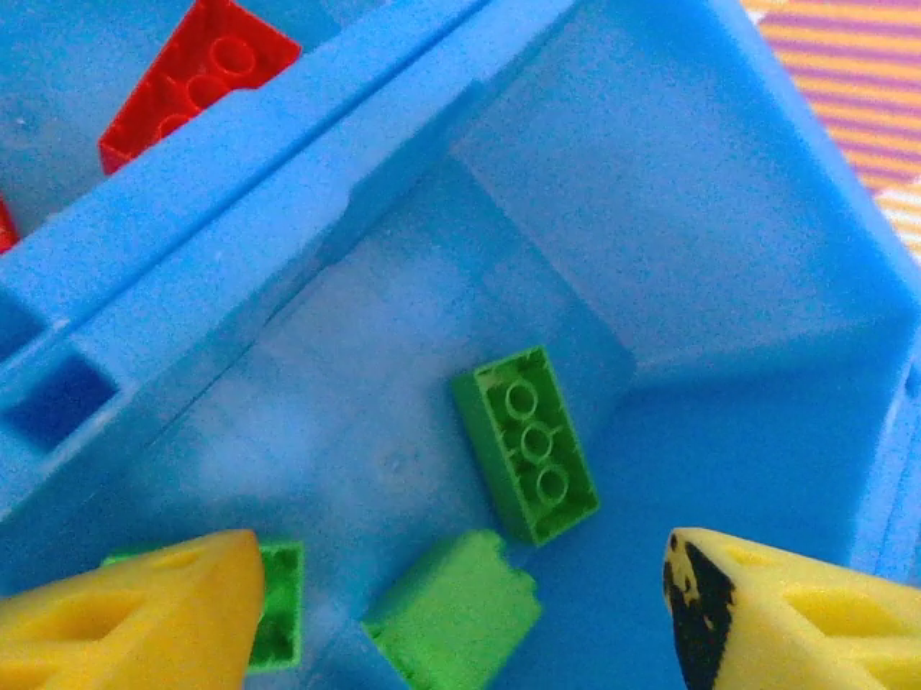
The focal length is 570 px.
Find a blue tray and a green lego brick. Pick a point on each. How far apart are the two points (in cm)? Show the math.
Blue tray: at (596, 180), depth: about 19.5 cm
Green lego brick: at (510, 398), depth: about 20.2 cm
Gap in the image plane: about 8.2 cm
Depth gap = 20.2 - 19.5 = 0.7 cm
Distance = sqrt(gap in the image plane^2 + depth gap^2) = sqrt(8.2^2 + 0.7^2) = 8.2 cm
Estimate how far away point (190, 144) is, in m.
0.077
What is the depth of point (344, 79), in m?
0.089
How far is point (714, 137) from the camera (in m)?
0.162
